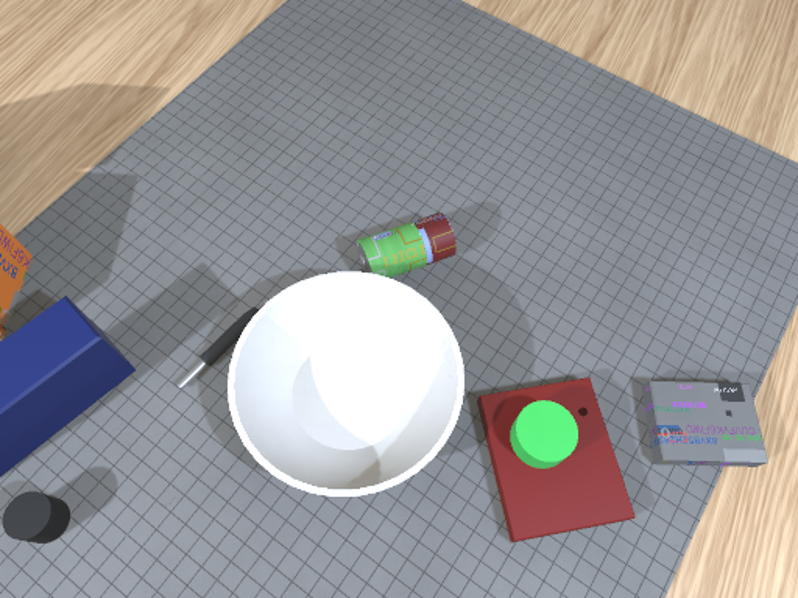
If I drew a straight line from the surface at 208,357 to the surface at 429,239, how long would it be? 0.133 m.
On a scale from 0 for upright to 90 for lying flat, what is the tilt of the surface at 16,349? 90°.
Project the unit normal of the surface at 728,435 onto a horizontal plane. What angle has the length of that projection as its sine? 0°.
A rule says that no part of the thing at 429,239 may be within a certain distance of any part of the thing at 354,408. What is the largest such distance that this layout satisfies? 0.011 m.
